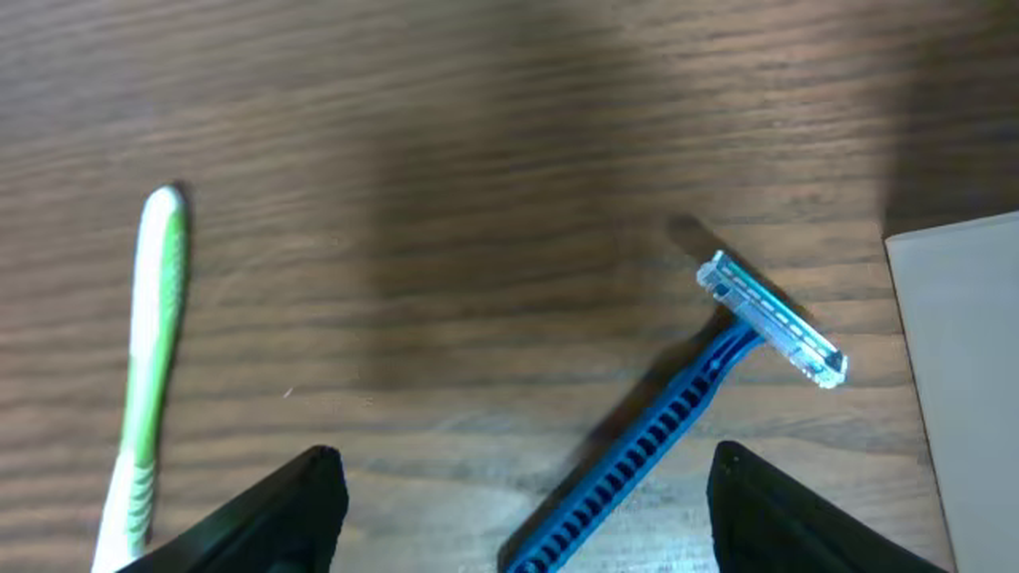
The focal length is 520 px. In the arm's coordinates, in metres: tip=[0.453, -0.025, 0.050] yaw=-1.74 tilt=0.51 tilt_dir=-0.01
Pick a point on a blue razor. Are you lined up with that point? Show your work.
Blue razor: pixel (769, 323)
Going straight down, the gripper lands at: (526, 412)
Offset right in the picture ≈ 0.062 m
Offset up in the picture ≈ 0.027 m
Picture right, in the arm's axes = (cos(yaw), sin(yaw)) = (cos(-1.74), sin(-1.74)) = (-0.168, -0.986)
Picture up, in the arm's axes = (-sin(yaw), cos(yaw)) = (0.986, -0.168)
Move = offset right * picture right + offset up * picture up = 0.062 * (-0.168, -0.986) + 0.027 * (0.986, -0.168) = (0.016, -0.066) m
Target = tip + move = (0.453, -0.025) + (0.016, -0.066) = (0.469, -0.091) m
Distance to move = sqrt(0.016^2 + (-0.066)^2) = 0.068 m
Lined up (within 0.02 m)? 0.068 >= 0.02, so no
